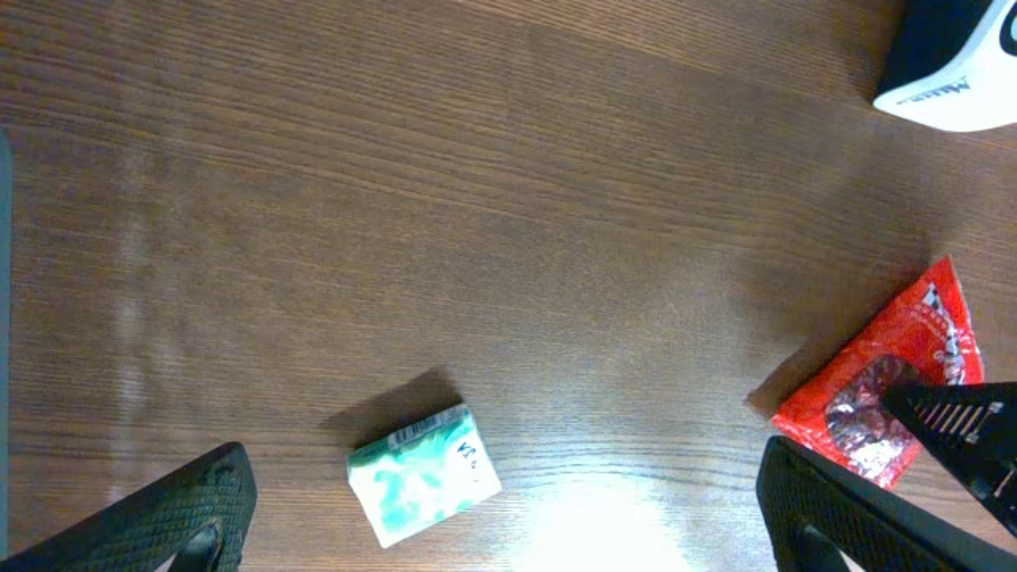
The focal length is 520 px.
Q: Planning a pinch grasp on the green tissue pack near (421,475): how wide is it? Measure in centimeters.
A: 7.2
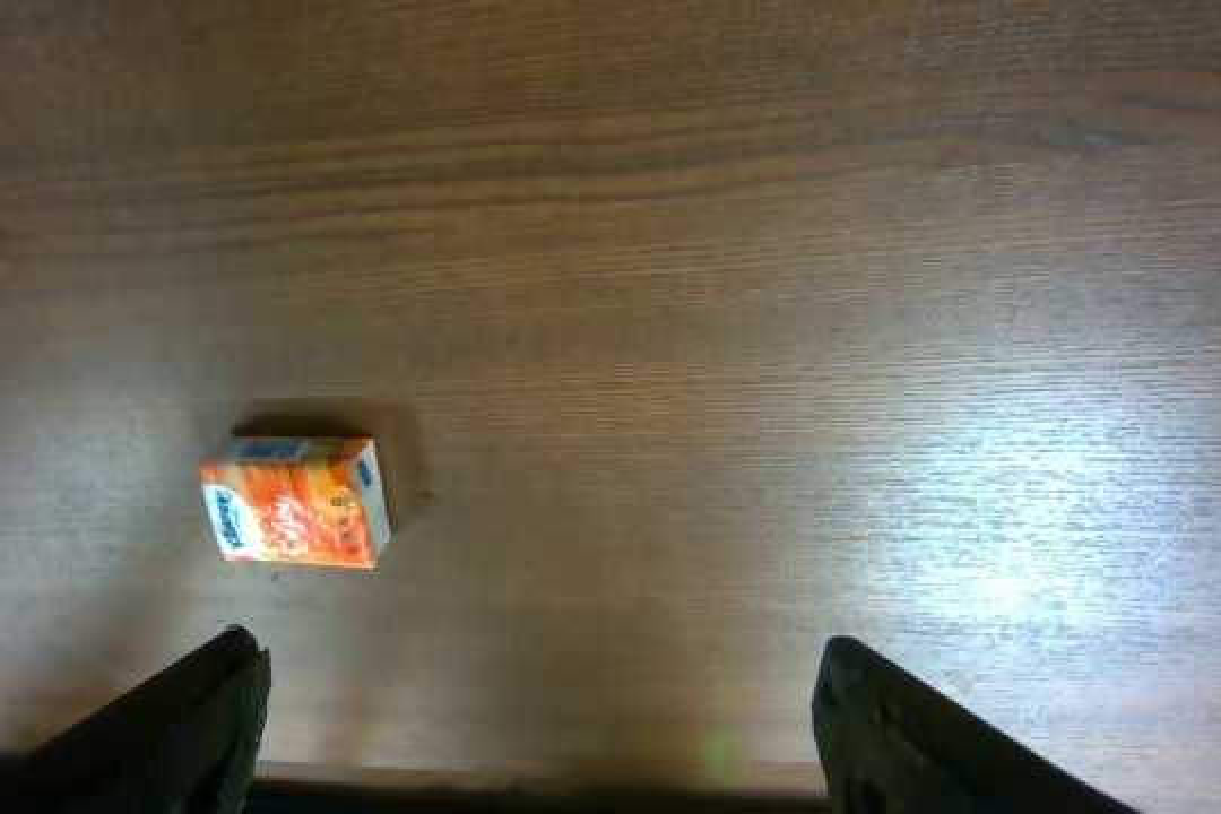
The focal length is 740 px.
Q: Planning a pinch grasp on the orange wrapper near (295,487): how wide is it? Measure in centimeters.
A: 5.4
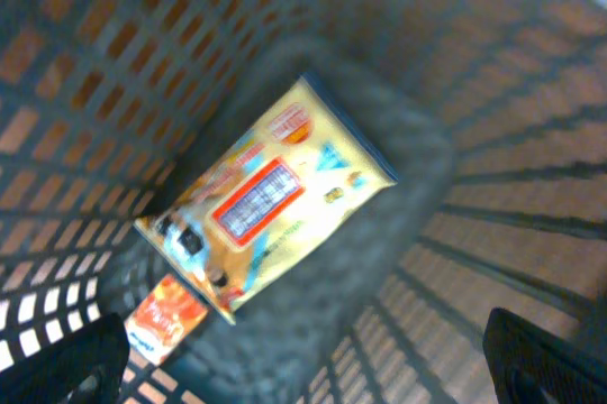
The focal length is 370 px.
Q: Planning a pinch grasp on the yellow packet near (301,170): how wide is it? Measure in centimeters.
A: 12.1
